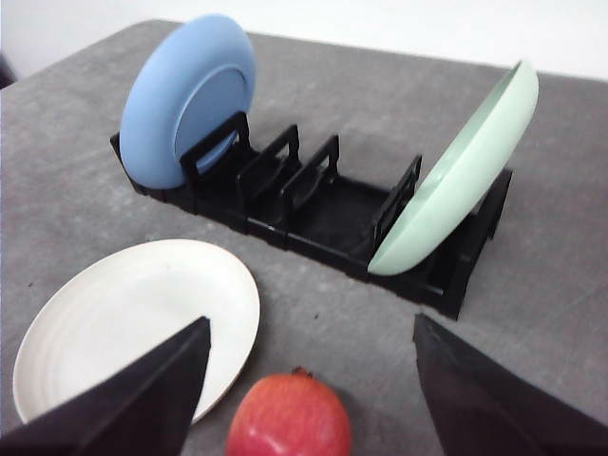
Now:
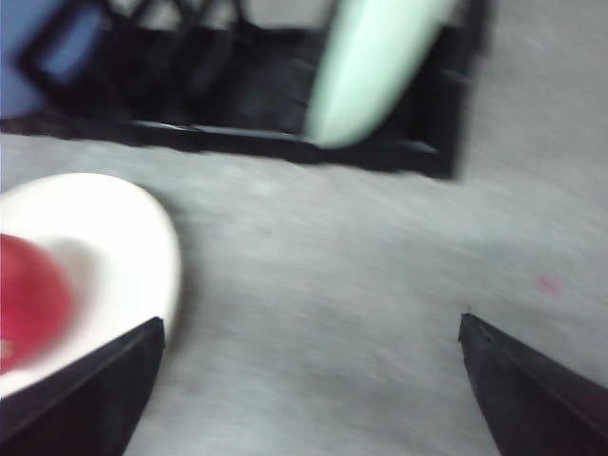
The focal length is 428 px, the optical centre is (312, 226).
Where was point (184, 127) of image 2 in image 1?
[278, 230]
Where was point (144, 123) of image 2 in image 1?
[252, 220]
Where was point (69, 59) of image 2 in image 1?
[208, 160]
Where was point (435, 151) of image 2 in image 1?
[446, 296]
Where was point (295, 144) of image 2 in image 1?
[351, 263]
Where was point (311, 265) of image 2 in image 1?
[345, 350]
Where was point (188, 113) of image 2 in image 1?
[285, 223]
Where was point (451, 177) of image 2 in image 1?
[457, 319]
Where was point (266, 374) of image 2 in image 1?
hidden
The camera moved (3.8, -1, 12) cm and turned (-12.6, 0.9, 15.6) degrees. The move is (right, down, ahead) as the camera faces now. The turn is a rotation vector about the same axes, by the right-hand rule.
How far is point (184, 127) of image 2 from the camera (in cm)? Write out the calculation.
Same point in image 1: (278, 230)
Lens distortion: small
Corrected for the turn = (278, 230) rotated by (12.6, -0.9, -15.6) degrees = (260, 146)
Parallax in x = 260 − 184 = 76 px
Pixels from centre = 260 − 312 = -52 px
Depth = (focal length × move right − pixels from centre × move ahead) / parallax = (428 × 3.8 − (-52) × 12) / 76 = (1626.4 − (-624)) / 76 = 2250.4 / 76 = 29.6 cm
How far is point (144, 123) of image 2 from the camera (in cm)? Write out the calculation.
Same point in image 1: (252, 220)
Lens distortion: small
Corrected for the turn = (252, 220) rotated by (12.6, -0.9, -15.6) degrees = (231, 143)
Parallax in x = 231 − 144 = 87 px
Pixels from centre = 231 − 312 = -81 px
Depth = (focal length × move right − pixels from centre × move ahead) / parallax = (428 × 3.8 − (-81) × 12) / 87 = (1626.4 − (-972)) / 87 = 2598.4 / 87 = 29.9 cm
